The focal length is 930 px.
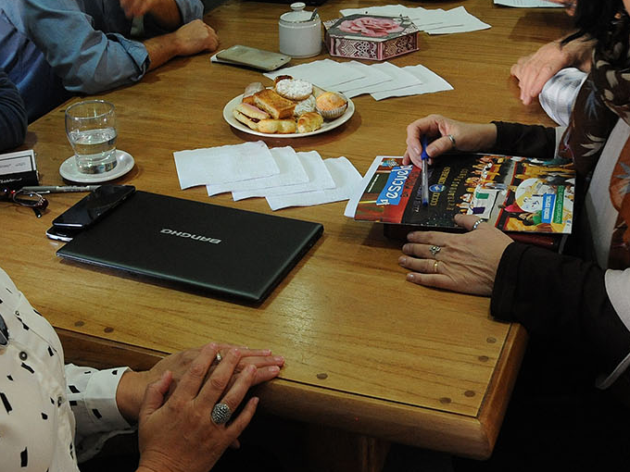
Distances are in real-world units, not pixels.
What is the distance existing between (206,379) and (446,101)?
0.92 m

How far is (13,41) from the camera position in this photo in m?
2.06

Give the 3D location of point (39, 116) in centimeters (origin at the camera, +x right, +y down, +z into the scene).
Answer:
(-66, -29, 220)

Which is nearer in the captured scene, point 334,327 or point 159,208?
point 334,327

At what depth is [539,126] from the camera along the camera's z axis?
167 cm

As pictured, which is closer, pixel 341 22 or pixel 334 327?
pixel 334 327

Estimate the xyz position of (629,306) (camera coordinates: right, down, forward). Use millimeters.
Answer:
(391, 86, 1202)

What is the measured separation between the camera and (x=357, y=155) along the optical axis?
163 centimetres

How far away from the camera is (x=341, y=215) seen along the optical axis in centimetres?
144

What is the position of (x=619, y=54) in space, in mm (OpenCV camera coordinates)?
(445, -268, 1381)

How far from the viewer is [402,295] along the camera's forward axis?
1249 mm

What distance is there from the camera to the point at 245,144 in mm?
1659

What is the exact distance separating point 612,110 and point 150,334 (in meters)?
0.74

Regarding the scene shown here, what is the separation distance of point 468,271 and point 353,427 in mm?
292

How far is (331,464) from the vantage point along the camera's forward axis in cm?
123

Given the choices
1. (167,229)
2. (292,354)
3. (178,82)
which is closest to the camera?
(292,354)

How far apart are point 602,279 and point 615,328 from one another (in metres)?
0.07

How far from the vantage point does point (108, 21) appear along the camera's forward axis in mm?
2258

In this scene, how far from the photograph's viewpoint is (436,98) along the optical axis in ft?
6.09

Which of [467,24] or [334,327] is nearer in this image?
[334,327]

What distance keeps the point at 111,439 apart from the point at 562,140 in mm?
889

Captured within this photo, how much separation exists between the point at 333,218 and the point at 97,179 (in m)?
0.42

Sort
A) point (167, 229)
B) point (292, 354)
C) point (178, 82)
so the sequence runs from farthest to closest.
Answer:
point (178, 82), point (167, 229), point (292, 354)
